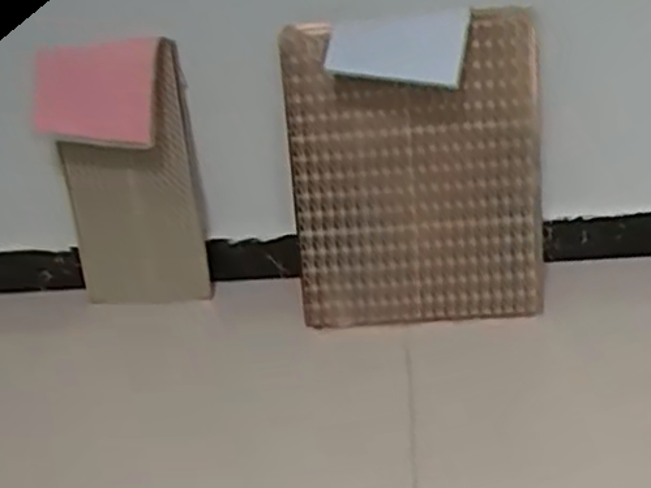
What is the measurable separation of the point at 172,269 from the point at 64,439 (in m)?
0.449

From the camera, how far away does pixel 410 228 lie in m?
1.418

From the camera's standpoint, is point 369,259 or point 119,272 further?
point 119,272

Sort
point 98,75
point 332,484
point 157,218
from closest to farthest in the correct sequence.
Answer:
1. point 98,75
2. point 157,218
3. point 332,484

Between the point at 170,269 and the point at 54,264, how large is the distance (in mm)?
214

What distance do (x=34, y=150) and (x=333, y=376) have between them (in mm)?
681

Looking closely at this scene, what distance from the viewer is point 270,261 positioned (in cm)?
156.4

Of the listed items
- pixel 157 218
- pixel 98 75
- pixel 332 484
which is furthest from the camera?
pixel 332 484

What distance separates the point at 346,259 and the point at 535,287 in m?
0.325

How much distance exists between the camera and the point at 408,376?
1.573 metres

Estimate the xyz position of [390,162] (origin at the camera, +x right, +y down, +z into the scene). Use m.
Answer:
(0.107, -0.134, 1.393)

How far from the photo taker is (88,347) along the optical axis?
5.425 ft

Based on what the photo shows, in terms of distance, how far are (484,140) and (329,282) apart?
350 millimetres

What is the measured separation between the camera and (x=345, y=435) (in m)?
1.672

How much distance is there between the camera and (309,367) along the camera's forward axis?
1627 mm

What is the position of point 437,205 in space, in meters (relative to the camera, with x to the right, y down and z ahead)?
(0.185, -0.064, 1.402)

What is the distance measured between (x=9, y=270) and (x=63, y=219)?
6.02 inches

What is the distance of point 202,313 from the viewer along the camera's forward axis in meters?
1.612

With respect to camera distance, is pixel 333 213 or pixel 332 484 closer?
pixel 333 213

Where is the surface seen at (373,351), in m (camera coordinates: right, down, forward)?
(0.090, 0.200, 1.578)

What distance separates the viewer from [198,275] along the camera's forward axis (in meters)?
1.606

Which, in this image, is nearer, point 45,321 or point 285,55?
point 285,55

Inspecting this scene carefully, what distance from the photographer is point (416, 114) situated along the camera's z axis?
1.352m
